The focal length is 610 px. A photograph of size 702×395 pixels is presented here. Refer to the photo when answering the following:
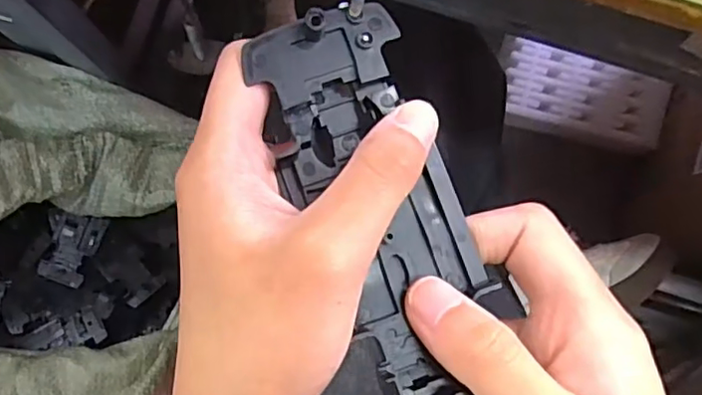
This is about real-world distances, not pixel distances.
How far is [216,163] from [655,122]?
90.6 centimetres

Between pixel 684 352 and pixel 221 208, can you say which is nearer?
pixel 221 208

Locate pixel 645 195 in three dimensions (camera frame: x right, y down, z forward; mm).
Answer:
(429, -1, 965)

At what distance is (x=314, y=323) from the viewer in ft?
0.490

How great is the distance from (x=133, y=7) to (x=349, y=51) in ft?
2.286

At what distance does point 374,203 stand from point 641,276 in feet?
2.134

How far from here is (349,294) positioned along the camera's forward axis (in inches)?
6.01

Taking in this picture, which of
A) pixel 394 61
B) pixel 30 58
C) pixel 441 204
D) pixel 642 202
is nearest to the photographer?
pixel 441 204

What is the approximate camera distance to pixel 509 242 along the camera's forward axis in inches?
7.16

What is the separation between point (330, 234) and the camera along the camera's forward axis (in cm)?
14.9

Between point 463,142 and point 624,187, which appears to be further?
point 624,187

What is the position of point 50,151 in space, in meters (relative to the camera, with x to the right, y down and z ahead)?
(-0.277, -0.043, 0.529)

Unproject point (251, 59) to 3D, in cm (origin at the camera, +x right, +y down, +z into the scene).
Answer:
(-2.9, -4.0, 17.5)

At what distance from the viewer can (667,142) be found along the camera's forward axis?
900 millimetres

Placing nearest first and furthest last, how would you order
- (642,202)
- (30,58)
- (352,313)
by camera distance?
(352,313) → (30,58) → (642,202)

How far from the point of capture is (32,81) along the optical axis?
1.843 feet

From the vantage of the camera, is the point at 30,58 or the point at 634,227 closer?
the point at 30,58

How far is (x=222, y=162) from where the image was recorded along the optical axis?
16.1 cm

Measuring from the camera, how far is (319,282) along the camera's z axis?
147mm

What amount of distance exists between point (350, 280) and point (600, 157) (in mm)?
901

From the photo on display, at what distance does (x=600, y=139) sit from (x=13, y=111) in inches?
31.63

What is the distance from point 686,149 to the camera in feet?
2.819

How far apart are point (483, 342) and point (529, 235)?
1.52 inches
